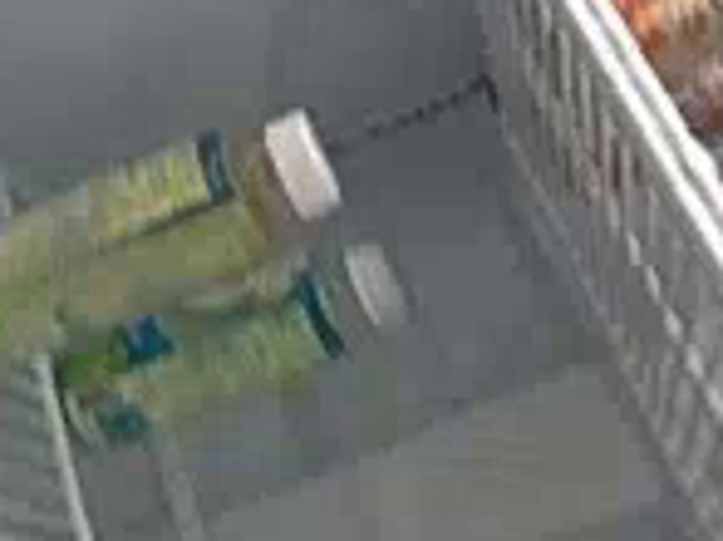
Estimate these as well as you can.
1. I'd like to know how much farther the spot at pixel <715, 504> is than the spot at pixel <51, 420> from where the camera is. Tell me briefly.
Around 8.2 centimeters deeper.
2. I'd like to know how much farther the spot at pixel <661, 386> is than the spot at pixel <715, 22> from where the camera is. Tell me briefly.
Around 18.4 centimeters deeper.
3. I'd like to know how much farther the spot at pixel <351, 440> is than the spot at pixel <351, 292> from where the camera is. Tell me briefly.
Around 15.6 centimeters deeper.
